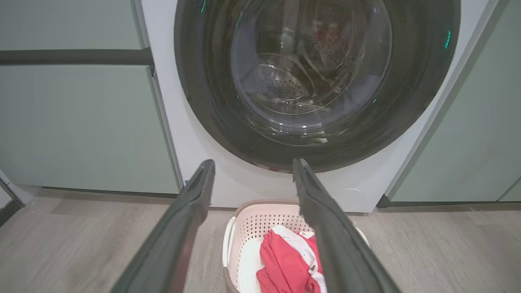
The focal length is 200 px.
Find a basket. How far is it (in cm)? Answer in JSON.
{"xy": [261, 214], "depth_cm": 55.1}
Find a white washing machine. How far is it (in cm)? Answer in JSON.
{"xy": [306, 79], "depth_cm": 43.5}
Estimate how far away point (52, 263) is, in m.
0.531
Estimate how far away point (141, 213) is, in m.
0.680
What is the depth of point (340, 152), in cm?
45.9
